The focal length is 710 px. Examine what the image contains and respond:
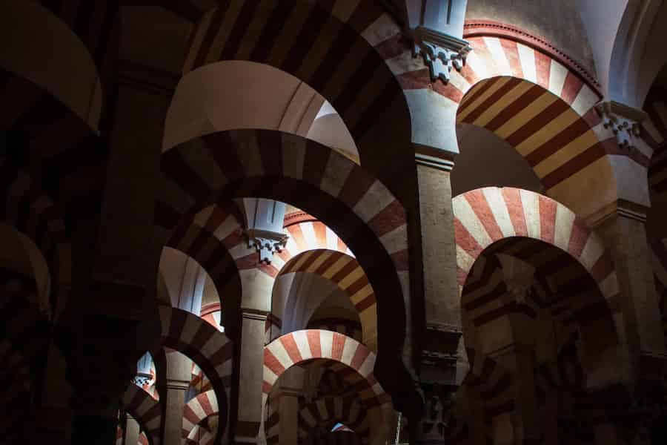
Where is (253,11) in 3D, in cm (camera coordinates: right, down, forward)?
(-62, -162, 545)

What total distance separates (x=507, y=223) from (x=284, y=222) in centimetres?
356

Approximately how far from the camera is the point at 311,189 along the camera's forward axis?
479 centimetres

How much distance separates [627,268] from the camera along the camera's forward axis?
5941mm

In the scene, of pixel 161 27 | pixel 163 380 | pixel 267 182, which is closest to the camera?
pixel 161 27

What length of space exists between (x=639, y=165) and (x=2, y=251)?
7.92 m

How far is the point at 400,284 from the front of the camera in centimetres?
474

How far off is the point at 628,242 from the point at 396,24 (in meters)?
2.71

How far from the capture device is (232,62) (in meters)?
7.05

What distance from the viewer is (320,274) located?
9.43 metres

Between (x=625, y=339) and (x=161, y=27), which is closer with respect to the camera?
(x=161, y=27)

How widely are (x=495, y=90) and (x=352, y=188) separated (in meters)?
2.19

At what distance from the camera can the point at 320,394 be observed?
14.1 m

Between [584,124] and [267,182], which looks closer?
[267,182]

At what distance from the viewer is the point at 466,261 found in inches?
207

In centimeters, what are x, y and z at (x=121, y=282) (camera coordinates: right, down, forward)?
(-89, 25, 299)

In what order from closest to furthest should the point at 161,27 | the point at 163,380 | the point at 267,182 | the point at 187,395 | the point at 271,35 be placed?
the point at 161,27 < the point at 267,182 < the point at 271,35 < the point at 163,380 < the point at 187,395

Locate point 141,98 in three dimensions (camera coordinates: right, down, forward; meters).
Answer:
(-0.90, -0.58, 3.33)

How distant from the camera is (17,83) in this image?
13.9ft

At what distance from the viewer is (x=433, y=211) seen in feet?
16.0

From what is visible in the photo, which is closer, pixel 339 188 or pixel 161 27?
pixel 161 27

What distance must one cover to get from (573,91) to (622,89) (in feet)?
1.89

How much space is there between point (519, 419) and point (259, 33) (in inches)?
194
